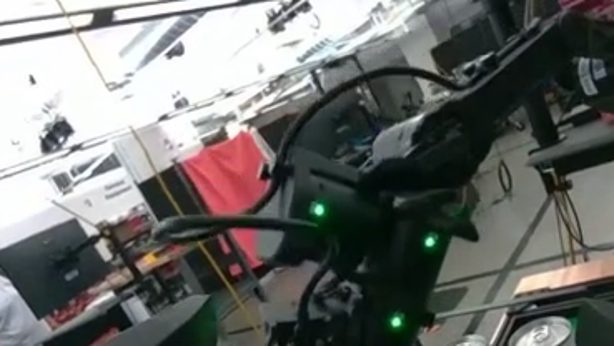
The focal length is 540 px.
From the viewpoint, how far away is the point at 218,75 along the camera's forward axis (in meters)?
5.09

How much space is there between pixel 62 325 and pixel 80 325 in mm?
100

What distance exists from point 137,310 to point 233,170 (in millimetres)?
1939

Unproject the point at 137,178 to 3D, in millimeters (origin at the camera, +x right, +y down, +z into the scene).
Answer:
(-1470, 62, 4842)

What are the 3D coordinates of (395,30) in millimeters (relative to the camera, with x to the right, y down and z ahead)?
(842, -1332, 5179)

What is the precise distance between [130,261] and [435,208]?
338.6 centimetres

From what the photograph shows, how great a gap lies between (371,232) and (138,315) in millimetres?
3457

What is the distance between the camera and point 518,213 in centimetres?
379.1

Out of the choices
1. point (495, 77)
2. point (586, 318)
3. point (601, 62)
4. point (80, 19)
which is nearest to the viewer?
point (586, 318)

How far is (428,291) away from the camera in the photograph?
361mm

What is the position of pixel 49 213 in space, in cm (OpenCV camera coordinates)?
(-211.0, 34.5, 457.2)

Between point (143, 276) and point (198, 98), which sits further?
point (198, 98)

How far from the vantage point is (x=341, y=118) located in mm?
4471

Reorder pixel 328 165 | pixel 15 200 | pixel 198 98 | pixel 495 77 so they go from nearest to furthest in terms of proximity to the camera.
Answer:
pixel 328 165
pixel 495 77
pixel 15 200
pixel 198 98

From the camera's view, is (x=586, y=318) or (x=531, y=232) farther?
(x=531, y=232)

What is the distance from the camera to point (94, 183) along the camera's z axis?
4.72 metres

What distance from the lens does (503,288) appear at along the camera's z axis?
9.387ft

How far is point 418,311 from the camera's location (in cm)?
35.8

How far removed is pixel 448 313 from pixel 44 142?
11.673 feet

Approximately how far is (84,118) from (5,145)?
0.62m

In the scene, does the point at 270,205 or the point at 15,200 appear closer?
the point at 270,205

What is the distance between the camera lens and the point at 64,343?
318.6 centimetres

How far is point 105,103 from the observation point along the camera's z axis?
4817 mm
